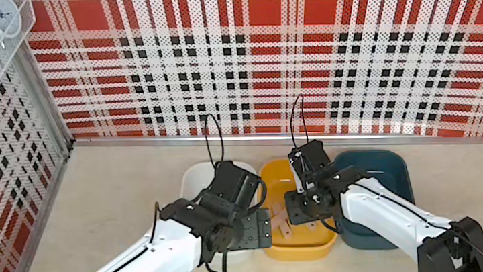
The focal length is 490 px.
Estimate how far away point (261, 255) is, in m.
1.022
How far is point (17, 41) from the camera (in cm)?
87.8
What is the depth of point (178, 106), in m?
1.225
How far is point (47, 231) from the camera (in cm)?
107.8
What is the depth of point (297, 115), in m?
1.254
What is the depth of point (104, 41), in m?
1.068
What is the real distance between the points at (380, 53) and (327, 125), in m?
0.244
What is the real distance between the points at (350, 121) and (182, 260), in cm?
79.2
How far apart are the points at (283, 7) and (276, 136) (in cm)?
37.2
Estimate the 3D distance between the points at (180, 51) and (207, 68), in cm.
7.3
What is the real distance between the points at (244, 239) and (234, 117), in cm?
53.3
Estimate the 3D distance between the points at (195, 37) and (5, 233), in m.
0.575
